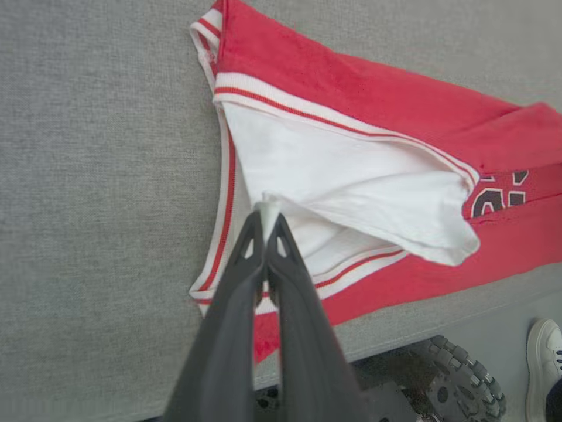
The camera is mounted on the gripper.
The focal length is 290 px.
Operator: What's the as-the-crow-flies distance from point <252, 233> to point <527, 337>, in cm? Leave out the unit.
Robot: 122.9
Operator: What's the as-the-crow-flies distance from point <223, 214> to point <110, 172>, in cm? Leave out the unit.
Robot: 6.2
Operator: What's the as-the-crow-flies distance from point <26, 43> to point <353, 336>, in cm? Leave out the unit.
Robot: 26.0
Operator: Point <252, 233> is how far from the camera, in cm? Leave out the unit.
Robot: 9.1
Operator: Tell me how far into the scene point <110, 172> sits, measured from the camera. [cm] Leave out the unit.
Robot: 13.7
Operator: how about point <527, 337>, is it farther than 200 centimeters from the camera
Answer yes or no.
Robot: no
